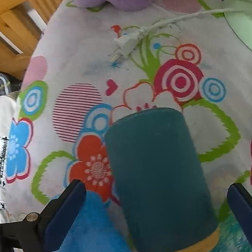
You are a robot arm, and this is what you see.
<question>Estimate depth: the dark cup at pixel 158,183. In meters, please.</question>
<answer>0.099 meters.</answer>
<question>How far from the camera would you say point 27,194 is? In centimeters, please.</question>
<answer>It's 17.0 centimeters away.</answer>
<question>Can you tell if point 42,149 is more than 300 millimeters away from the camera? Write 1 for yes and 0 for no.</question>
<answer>0</answer>
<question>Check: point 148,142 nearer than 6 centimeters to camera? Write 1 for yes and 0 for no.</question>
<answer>0</answer>
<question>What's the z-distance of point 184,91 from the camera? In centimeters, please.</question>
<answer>The depth is 16.2 centimeters.</answer>
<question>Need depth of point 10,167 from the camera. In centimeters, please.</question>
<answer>Depth: 18.1 centimeters.</answer>
